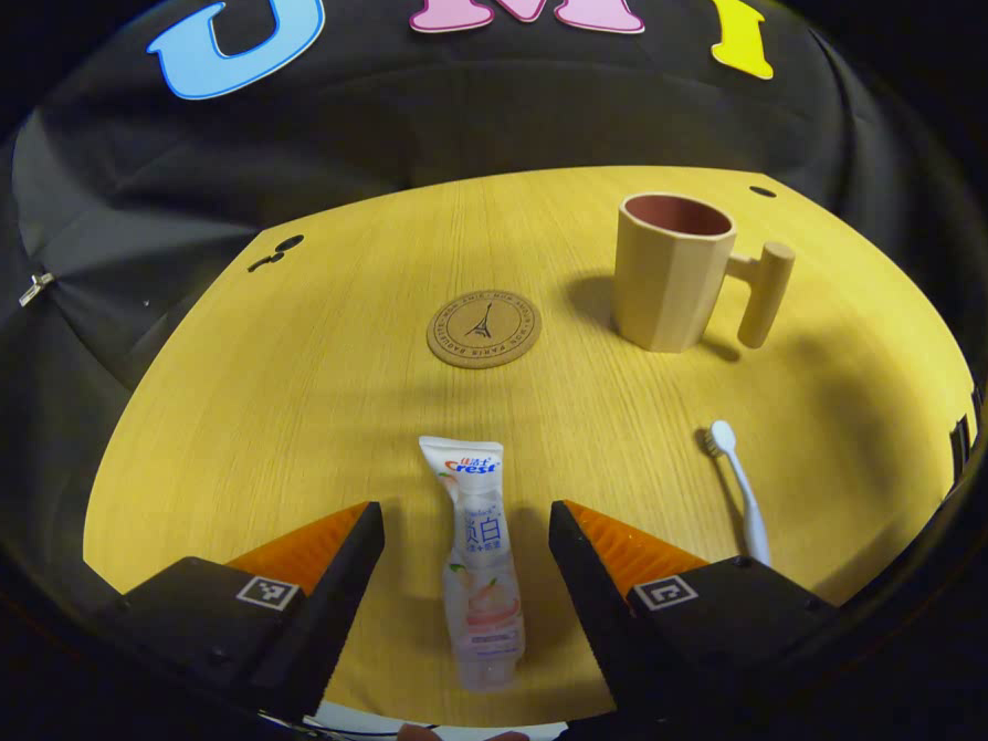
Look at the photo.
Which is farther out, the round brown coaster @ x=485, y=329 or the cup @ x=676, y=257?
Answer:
the round brown coaster
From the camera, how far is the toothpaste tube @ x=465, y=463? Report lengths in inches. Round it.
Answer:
about 7 in
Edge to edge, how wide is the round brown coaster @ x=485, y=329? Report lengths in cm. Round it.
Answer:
about 9 cm
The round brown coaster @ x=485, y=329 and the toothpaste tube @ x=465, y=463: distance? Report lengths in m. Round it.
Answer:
about 0.13 m
